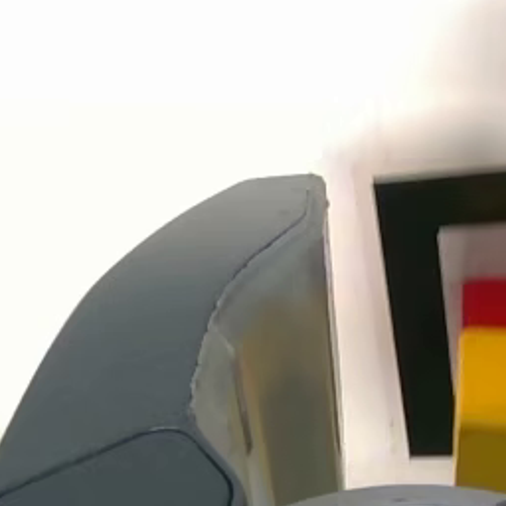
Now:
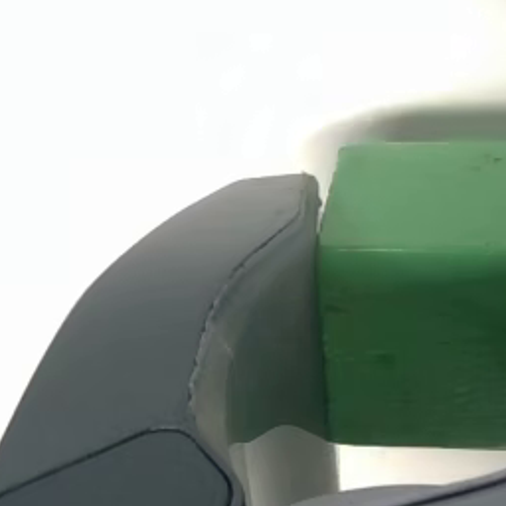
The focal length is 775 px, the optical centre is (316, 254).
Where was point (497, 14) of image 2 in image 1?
out of view
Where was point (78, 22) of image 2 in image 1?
out of view
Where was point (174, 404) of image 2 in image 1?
on the gripper
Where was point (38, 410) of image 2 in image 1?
on the gripper
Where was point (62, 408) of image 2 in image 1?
on the gripper
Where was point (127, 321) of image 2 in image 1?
on the gripper
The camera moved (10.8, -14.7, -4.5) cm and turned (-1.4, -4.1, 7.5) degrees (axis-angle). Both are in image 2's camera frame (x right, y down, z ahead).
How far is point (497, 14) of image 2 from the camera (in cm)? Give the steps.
Match in image 1: out of view, so can't triangulate
Estimated depth ≈ 16.0 cm
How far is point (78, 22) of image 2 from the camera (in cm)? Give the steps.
Match in image 1: out of view, so can't triangulate
Estimated depth ≈ 17.6 cm
